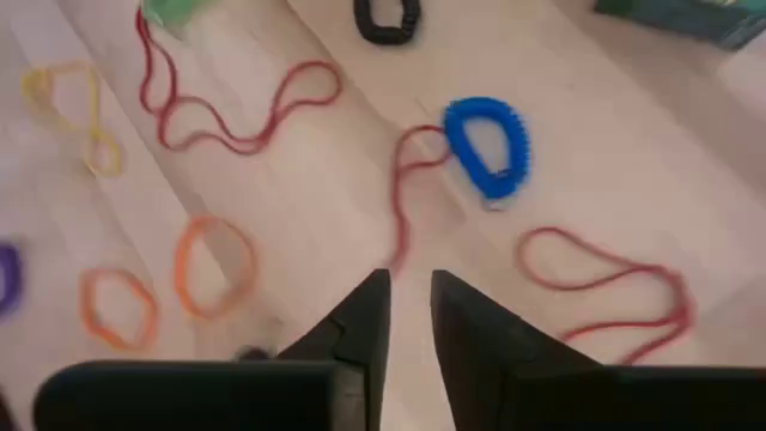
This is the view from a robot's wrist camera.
Left/right offset of the black coil @ (381, 35) with respect to the end effector?
10 millimeters left

Vertically, in the gripper's view, how far is the black coil @ (381, 35) from the jaws' center line?
77 millimeters up

how far is the black coil @ (381, 35) in front of gripper along the direction its pointing
157 millimeters

